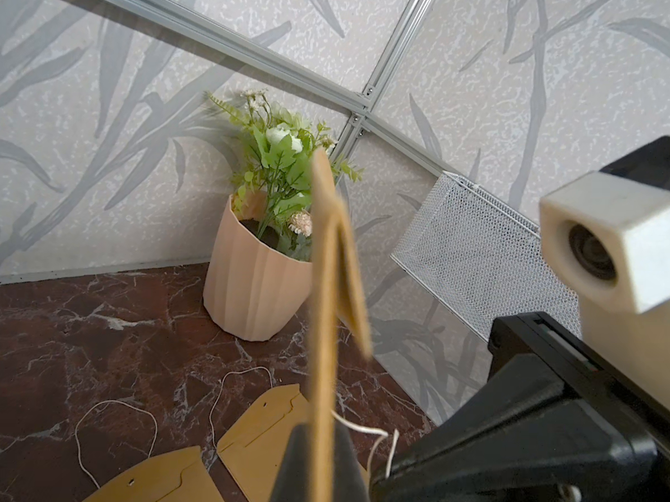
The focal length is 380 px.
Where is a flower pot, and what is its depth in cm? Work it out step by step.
Location: (256, 290)
Edge pixels: (212, 251), (291, 317)
Apparent size = √((291 − 212)² + (317 − 251)²) = 103 px
Real size ≈ 16.3 cm
Distance from the camera = focal length × real size / apparent size = 380 × 16.3 / 103 = 60.1 cm
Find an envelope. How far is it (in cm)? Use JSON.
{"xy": [252, 444], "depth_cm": 49.4}
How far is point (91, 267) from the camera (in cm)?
62.3
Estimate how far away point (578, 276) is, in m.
0.12
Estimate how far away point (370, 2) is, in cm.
71.9
